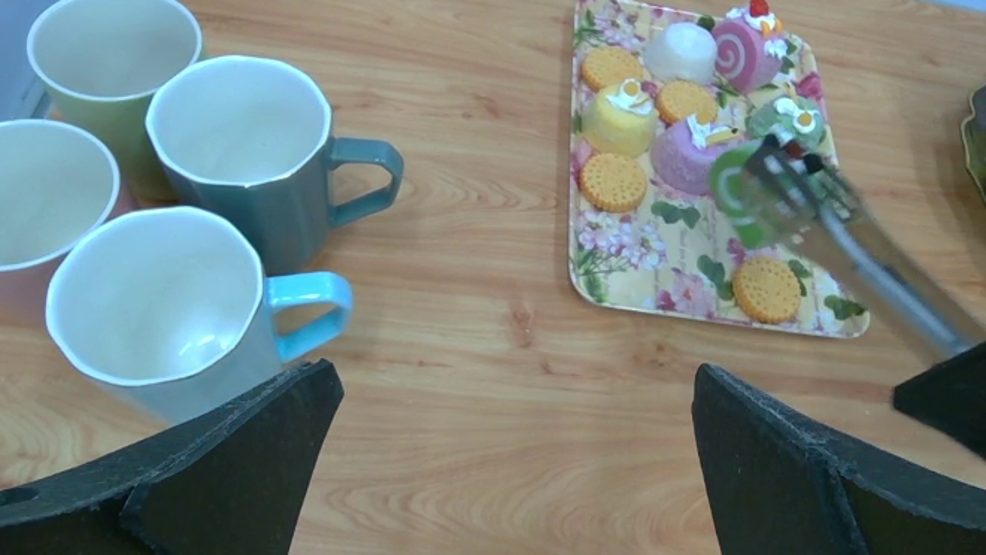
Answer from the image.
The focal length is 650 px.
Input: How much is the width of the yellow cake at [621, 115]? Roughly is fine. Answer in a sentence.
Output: The estimated width of the yellow cake at [621, 115] is 53 mm.
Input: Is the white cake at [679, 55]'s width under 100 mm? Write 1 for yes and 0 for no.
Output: 1
